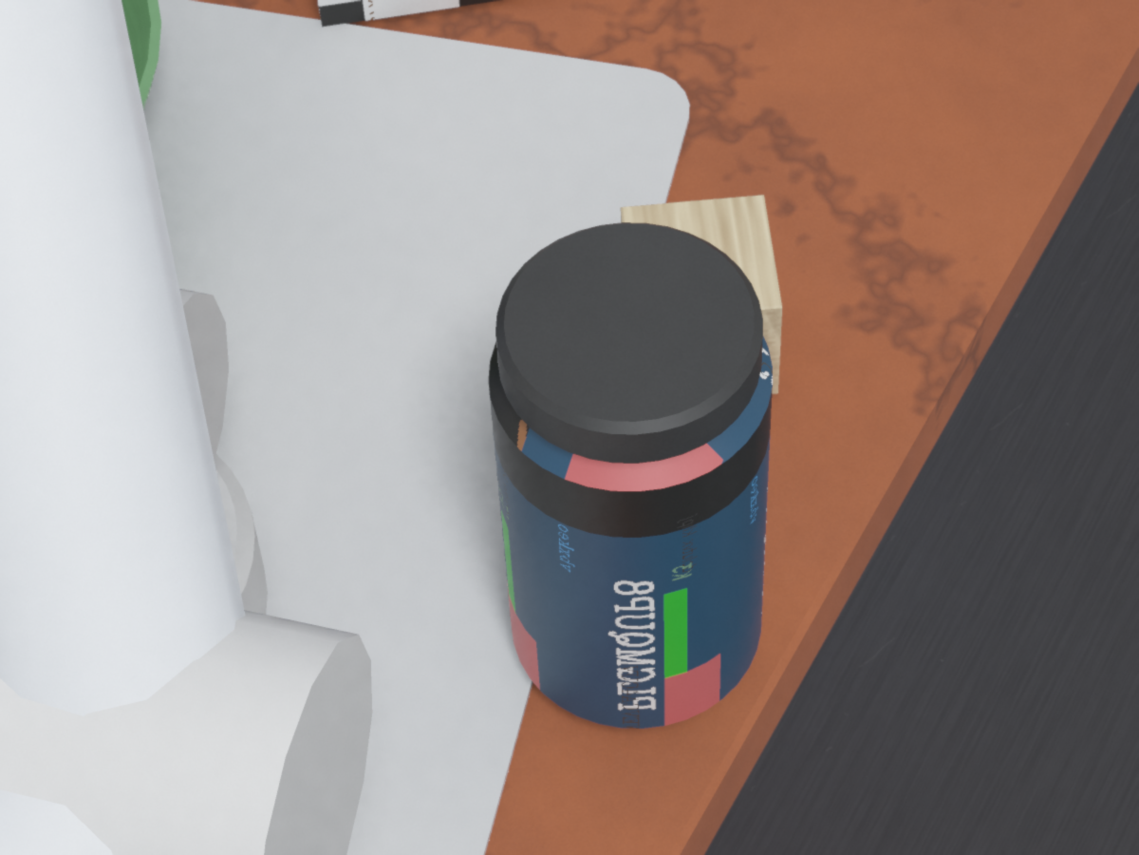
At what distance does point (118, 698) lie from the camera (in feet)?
1.585

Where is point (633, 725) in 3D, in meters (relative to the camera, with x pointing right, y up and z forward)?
(0.016, -0.075, 0.698)

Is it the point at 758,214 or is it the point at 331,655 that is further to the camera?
the point at 758,214

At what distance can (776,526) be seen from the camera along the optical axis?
29.24 inches

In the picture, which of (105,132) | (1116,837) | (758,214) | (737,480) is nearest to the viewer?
(105,132)

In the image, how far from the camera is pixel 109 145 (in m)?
0.468

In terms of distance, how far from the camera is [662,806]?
0.695 m

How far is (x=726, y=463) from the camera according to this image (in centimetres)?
61.8

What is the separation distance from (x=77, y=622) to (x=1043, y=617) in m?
1.234

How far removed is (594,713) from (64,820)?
23.6 centimetres

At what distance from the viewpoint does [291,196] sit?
32.03 inches

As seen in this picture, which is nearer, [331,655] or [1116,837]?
[331,655]

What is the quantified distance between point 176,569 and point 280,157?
0.355 m

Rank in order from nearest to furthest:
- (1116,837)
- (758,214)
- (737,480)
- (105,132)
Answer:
(105,132) → (737,480) → (758,214) → (1116,837)

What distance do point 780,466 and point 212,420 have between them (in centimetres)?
16.7

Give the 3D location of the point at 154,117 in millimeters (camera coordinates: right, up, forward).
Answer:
(-125, 93, 833)

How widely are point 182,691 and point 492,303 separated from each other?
0.317m

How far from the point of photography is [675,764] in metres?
0.702

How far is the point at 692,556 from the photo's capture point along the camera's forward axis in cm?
64.0

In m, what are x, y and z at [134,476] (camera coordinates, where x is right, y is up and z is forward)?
(-0.075, -0.008, 0.477)

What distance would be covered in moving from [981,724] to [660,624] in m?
0.986

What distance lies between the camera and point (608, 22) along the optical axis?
85.3cm
